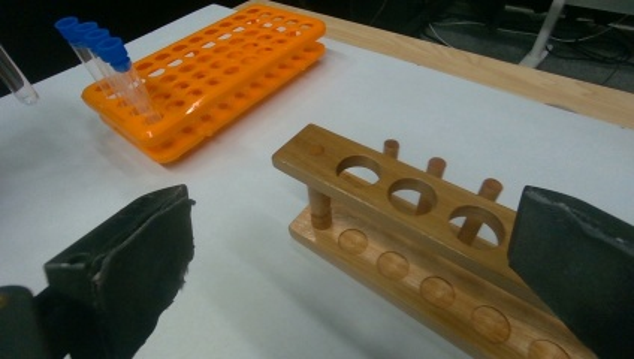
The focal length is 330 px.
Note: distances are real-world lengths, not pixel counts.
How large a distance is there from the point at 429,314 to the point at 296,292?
83mm

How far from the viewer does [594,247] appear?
0.064m

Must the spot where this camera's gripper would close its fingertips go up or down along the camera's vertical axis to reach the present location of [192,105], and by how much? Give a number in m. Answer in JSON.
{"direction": "up", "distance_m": 0.071}

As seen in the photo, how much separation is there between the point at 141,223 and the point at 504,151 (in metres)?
0.295

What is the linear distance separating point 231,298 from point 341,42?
0.396m

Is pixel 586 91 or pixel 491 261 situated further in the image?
pixel 586 91

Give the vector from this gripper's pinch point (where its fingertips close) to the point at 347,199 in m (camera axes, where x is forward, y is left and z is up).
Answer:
(0.046, -0.006, -0.003)

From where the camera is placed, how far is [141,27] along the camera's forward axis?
1067mm

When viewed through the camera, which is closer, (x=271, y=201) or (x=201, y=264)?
(x=201, y=264)

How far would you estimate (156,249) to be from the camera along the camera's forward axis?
0.069 meters

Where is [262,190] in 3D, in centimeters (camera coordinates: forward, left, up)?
(27.5, 4.5, -1.0)

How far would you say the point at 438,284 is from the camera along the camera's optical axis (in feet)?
0.638

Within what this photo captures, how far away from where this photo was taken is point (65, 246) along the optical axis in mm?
253

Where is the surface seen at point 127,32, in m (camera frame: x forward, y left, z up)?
(1.029, 0.602, 0.469)

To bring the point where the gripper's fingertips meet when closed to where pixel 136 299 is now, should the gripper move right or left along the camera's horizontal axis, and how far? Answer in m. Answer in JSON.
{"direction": "left", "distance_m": 0.044}

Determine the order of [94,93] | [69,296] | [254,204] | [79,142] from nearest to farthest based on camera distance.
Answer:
[69,296] < [254,204] < [94,93] < [79,142]

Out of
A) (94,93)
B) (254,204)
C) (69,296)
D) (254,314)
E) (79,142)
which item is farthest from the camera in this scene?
(79,142)

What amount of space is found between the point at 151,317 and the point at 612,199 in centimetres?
30.8

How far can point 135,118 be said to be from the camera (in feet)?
0.906

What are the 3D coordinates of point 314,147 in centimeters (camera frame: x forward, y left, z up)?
(17.9, 0.1, 1.7)

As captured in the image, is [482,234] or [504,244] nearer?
[504,244]

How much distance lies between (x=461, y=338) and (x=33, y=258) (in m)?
0.307

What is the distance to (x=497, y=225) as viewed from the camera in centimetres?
14.1

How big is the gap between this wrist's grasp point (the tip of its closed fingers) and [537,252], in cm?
5.7

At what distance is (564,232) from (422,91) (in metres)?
0.303

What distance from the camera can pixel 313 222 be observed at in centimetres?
22.4

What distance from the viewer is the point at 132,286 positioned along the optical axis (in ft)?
0.203
